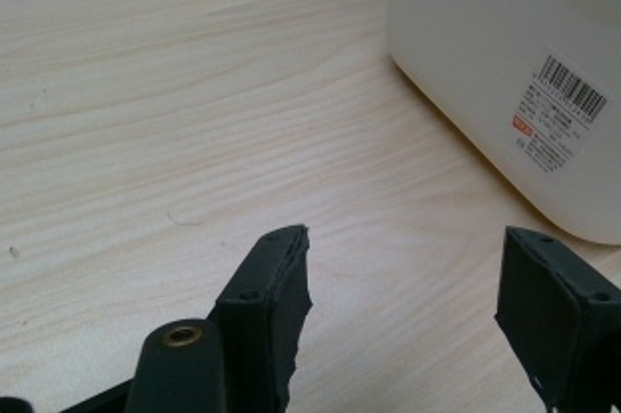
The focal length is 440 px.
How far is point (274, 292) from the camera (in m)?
0.075
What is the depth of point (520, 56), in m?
0.148
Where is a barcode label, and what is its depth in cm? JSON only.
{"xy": [580, 94], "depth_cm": 13.5}
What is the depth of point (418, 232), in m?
0.173
